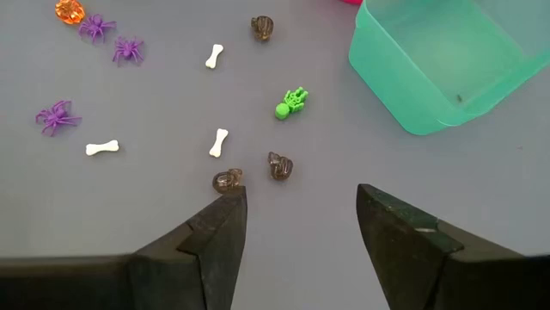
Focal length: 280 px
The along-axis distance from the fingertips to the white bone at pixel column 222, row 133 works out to 13.5 centimetres.
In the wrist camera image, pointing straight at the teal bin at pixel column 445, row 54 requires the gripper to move up.
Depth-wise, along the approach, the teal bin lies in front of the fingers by 20.7 centimetres.
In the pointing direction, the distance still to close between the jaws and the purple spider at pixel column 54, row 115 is 13.5 centimetres.
